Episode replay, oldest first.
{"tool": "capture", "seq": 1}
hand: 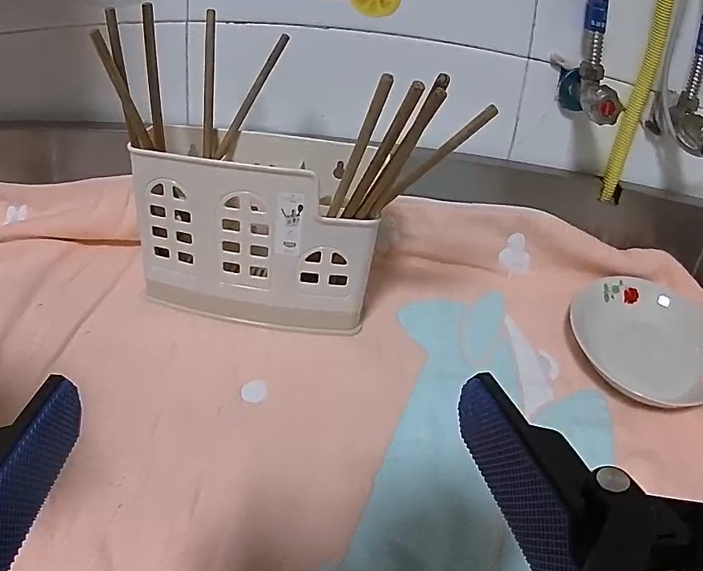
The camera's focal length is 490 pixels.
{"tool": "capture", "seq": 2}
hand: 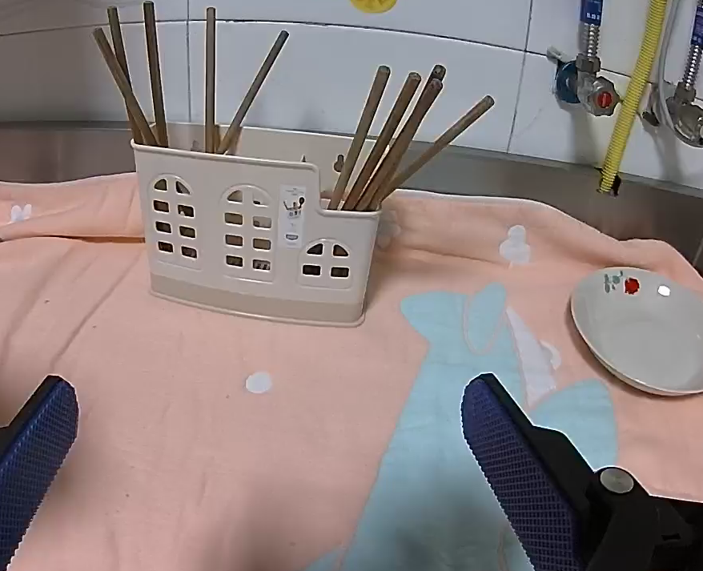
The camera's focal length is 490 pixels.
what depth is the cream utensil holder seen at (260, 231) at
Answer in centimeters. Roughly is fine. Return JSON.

{"estimate_cm": 36}

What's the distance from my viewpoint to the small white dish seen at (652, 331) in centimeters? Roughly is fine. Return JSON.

{"estimate_cm": 43}

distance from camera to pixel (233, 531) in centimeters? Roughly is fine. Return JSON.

{"estimate_cm": 25}

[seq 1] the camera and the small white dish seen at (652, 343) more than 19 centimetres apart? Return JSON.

{"estimate": true}

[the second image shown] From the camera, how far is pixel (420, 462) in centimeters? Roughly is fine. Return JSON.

{"estimate_cm": 31}

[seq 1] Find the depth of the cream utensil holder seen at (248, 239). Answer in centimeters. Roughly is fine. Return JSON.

{"estimate_cm": 36}

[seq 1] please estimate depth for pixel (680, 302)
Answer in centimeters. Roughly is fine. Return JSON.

{"estimate_cm": 45}

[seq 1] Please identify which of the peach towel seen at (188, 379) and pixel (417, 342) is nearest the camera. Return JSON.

{"estimate": "peach towel seen at (188, 379)"}

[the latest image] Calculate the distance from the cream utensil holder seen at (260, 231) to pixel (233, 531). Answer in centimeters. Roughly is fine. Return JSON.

{"estimate_cm": 21}

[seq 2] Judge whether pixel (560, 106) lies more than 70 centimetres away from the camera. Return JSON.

{"estimate": false}

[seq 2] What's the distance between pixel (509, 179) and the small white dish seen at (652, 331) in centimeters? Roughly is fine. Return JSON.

{"estimate_cm": 22}

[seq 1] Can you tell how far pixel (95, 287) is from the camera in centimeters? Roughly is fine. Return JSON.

{"estimate_cm": 41}

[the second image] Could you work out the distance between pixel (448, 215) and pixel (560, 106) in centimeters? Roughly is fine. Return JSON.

{"estimate_cm": 17}

